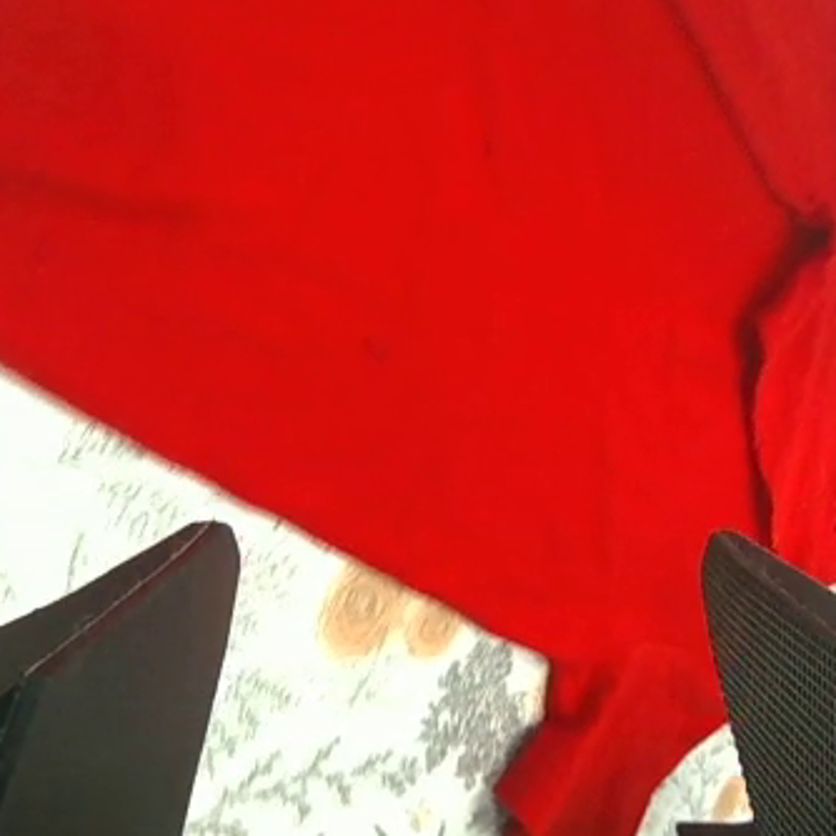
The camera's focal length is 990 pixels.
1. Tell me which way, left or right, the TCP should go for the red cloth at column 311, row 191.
left
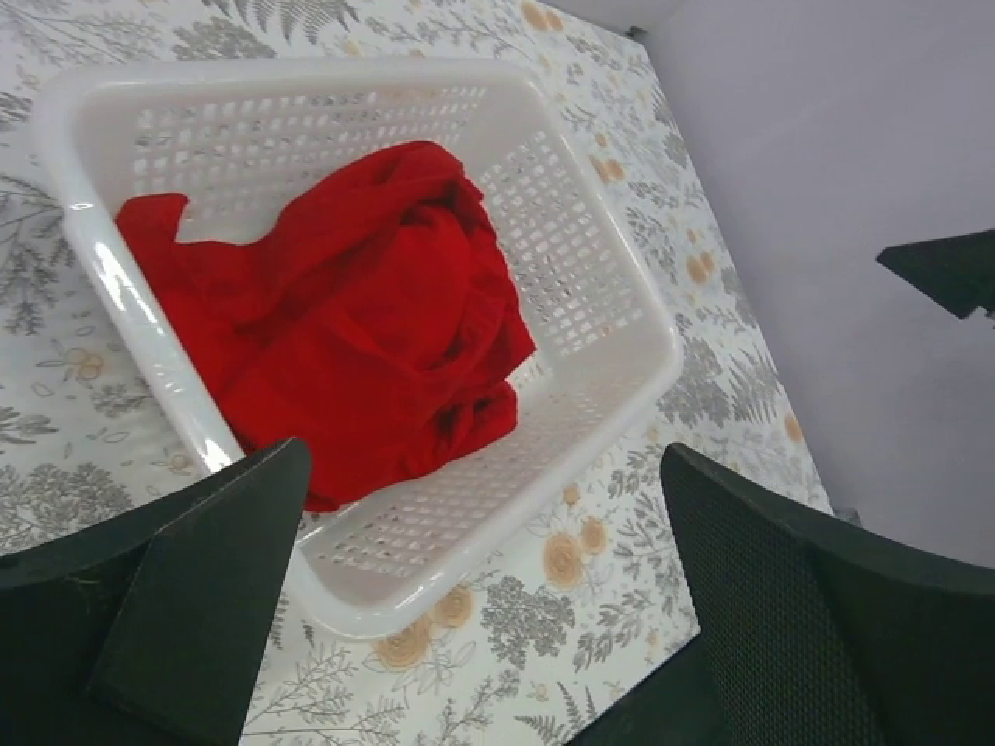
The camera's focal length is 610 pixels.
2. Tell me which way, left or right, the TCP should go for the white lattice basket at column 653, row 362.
right
